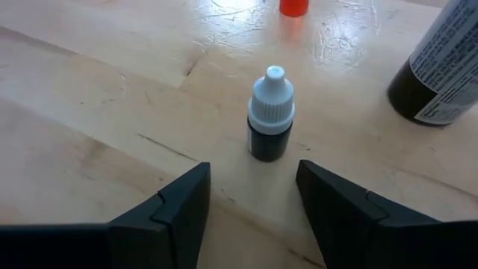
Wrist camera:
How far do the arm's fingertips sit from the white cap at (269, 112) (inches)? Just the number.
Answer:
1.6
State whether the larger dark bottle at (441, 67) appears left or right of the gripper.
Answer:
right
